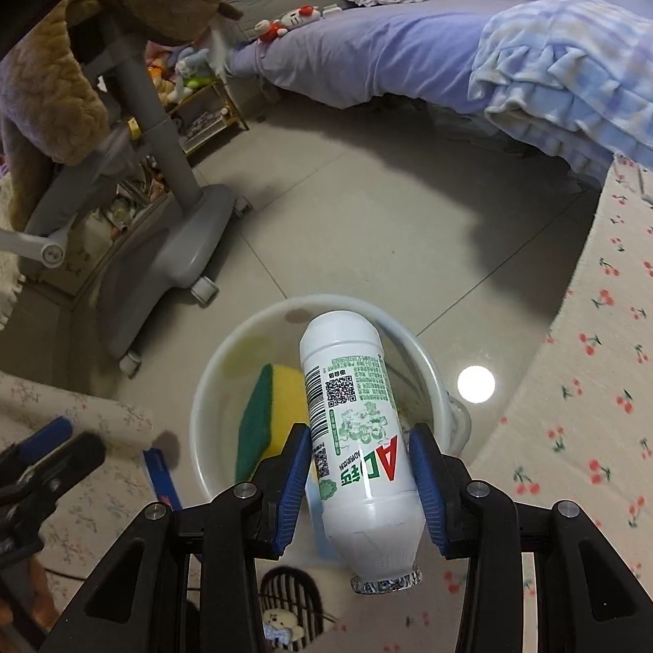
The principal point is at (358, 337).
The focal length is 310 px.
1. Can you work out the 3D position of the white bottle relative to the camera? Please use x right, y down, z forward and give the numbers in cm.
(0.2, 4.6, 9.6)
2. x, y, z in cm of the sponge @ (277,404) relative to the camera (x right, y down, z forward)?
(-4.8, 2.9, 17.0)
